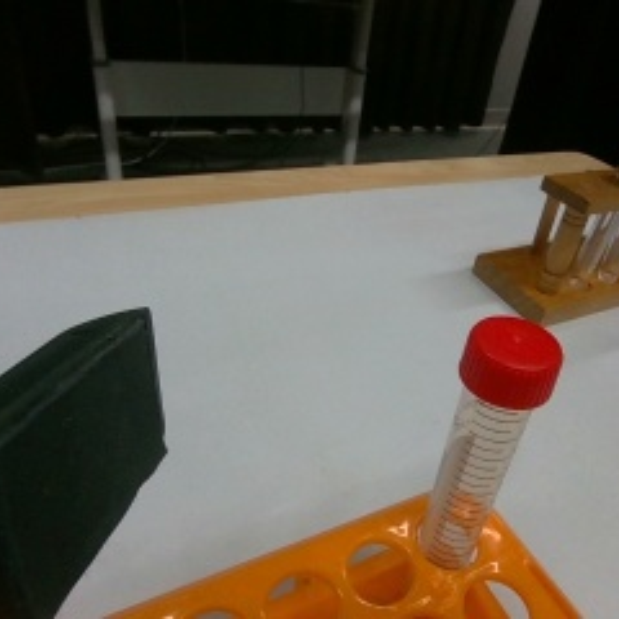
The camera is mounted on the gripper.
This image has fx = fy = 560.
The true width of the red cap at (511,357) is 19 millimeters.
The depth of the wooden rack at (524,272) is 365 millimeters.
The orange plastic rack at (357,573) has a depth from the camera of 149 millimeters.
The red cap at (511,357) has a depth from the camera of 117 millimeters.
